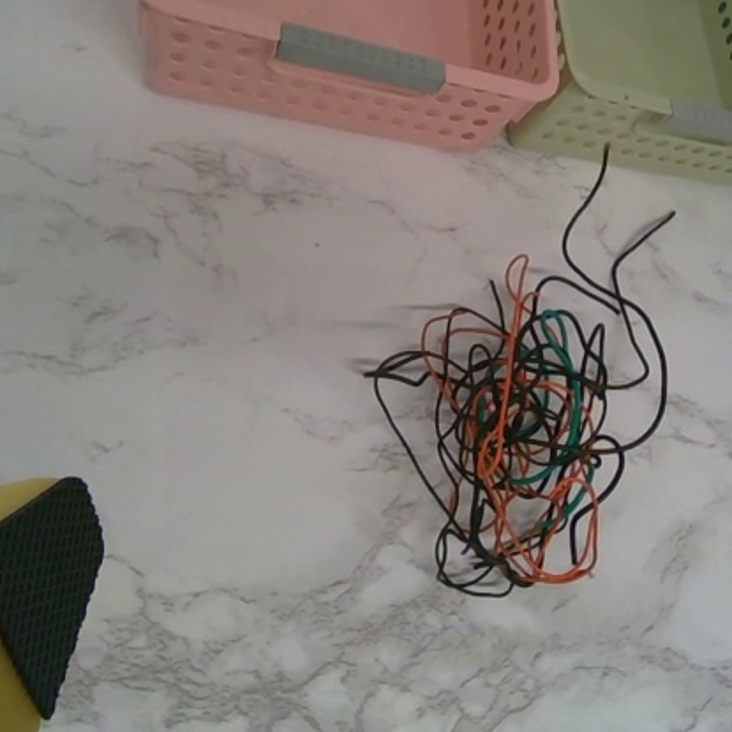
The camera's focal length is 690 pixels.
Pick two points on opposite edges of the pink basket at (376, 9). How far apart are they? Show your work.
True size ≈ 20.8 cm
Opposite edges: (141, 18), (554, 18)
Size in pixels = 554 - 141 = 413 px
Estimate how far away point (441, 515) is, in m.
0.346
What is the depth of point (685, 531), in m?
0.394
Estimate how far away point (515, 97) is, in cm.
34.6
